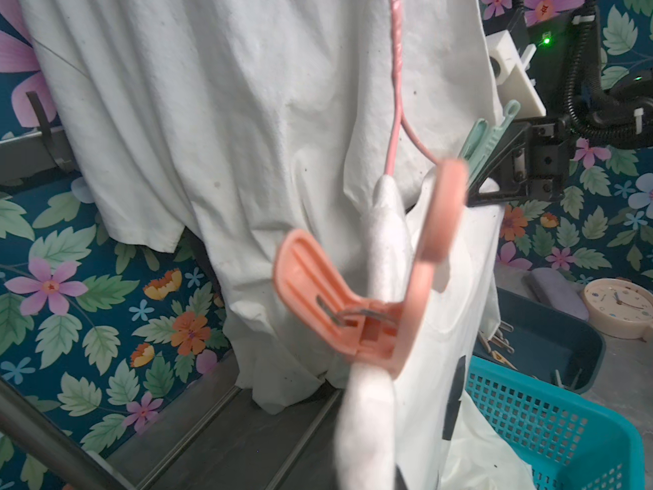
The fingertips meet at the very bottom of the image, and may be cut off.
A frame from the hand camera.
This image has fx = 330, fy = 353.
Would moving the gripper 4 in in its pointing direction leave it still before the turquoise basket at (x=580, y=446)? Yes
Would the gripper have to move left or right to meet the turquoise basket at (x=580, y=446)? My answer: right.
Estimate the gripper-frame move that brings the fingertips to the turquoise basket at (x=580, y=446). Go 10.3 in right, 10.4 in down and 9.0 in forward.
